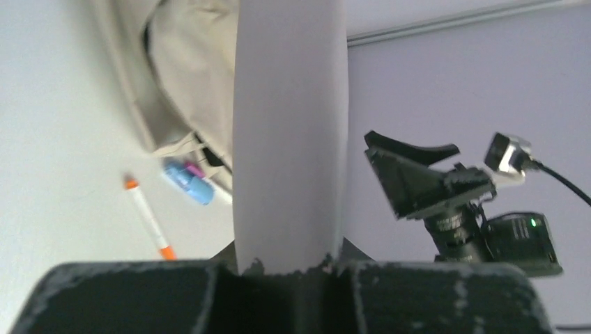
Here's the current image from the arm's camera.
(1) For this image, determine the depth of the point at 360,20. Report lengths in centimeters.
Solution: Roughly 88.0 cm.
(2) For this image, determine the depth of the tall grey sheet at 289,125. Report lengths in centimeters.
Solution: Roughly 6.4 cm.
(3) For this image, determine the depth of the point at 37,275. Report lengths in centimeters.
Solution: Roughly 25.9 cm.
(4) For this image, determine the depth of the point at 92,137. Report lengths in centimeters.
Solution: Roughly 29.7 cm.
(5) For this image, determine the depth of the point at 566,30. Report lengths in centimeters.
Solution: Roughly 73.8 cm.
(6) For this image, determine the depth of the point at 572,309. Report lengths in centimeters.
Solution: Roughly 68.9 cm.
